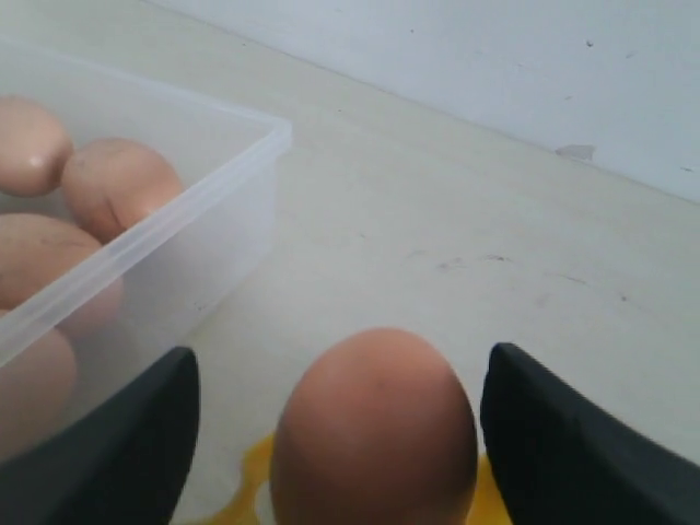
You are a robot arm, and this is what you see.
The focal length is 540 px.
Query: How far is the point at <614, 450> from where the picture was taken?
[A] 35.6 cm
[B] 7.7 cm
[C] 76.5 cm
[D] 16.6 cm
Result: [B]
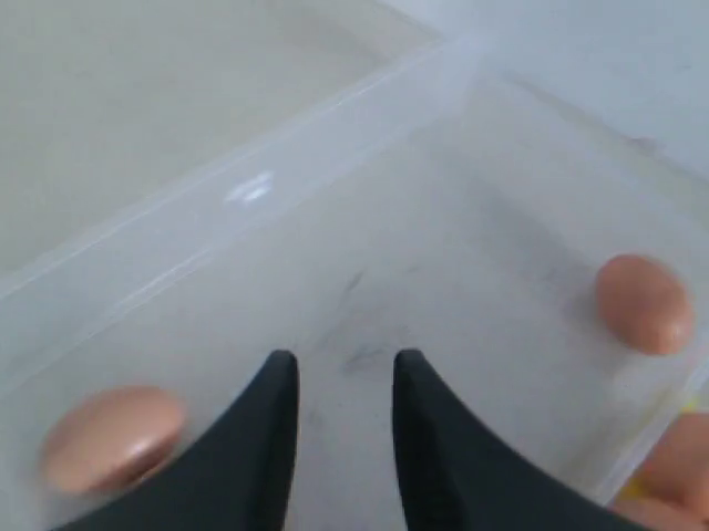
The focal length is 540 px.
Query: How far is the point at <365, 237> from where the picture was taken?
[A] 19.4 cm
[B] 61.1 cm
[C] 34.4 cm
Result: [C]
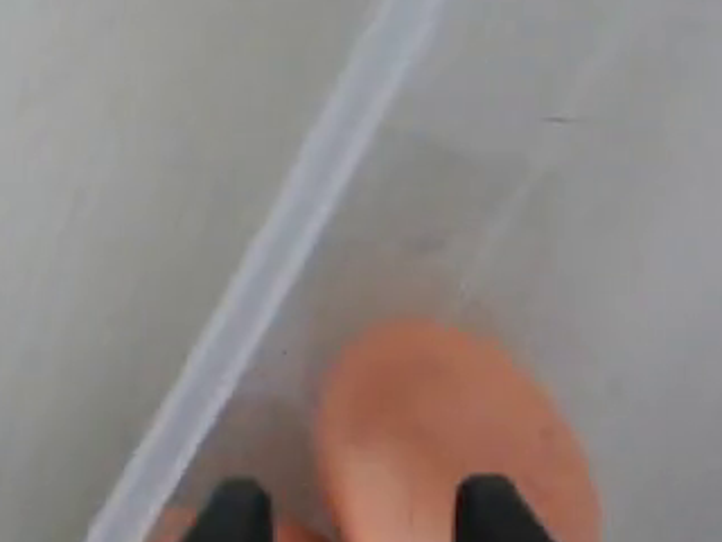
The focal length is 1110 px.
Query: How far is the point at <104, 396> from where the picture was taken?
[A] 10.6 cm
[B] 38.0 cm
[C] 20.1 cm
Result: [C]
